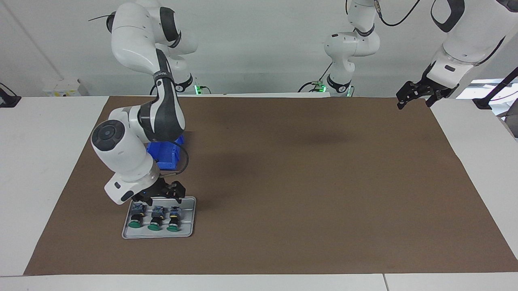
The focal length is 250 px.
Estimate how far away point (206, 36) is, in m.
1.627
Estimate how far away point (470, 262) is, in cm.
82.0
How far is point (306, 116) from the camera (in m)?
1.175
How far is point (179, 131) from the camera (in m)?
0.609
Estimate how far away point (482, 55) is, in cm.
54.4
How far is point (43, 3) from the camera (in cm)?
141.9
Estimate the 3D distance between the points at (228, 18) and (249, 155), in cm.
98.0
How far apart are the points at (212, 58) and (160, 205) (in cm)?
121.1
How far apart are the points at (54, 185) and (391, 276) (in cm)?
123.2
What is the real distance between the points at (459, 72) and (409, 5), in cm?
126.7
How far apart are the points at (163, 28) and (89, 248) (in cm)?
75.4
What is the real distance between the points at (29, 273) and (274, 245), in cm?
77.2
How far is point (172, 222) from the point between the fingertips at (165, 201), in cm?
10.7
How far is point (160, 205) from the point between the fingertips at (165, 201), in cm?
11.9
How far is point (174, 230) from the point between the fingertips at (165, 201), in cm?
12.6
